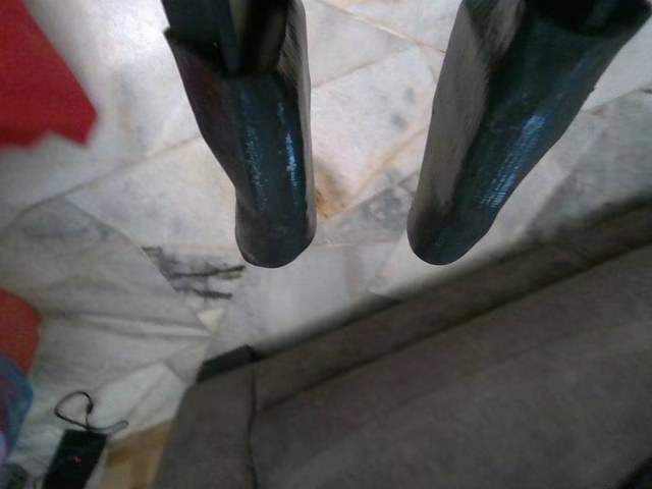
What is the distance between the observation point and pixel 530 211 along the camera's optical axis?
90.4 cm

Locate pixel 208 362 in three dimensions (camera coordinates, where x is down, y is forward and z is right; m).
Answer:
(0.265, 0.945, -0.283)

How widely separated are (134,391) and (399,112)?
878 millimetres

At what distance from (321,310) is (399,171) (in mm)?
367

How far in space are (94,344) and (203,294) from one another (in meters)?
0.28

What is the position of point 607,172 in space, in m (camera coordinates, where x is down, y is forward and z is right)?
(-0.174, 0.889, 0.627)

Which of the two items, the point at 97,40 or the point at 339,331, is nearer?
the point at 97,40

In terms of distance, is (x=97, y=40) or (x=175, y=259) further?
(x=175, y=259)

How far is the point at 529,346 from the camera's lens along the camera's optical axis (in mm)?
665

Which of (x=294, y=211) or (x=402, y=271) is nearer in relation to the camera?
(x=294, y=211)

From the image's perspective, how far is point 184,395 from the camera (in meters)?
0.86

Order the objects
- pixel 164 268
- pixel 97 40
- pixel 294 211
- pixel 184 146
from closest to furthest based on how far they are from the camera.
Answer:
pixel 294 211, pixel 97 40, pixel 184 146, pixel 164 268

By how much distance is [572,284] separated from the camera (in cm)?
76.1

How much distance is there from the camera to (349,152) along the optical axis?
75.0 cm

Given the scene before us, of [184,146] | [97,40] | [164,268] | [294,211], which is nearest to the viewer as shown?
[294,211]

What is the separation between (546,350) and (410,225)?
66.3 cm

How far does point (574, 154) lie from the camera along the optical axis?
85.0cm

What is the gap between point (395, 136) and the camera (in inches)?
29.48

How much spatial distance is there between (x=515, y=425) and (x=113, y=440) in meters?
0.98

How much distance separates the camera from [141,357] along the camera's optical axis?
0.92 metres

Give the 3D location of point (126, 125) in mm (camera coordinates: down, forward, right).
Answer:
(-204, 654, -331)

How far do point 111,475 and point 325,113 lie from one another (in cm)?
98.6

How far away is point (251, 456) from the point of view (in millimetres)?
714
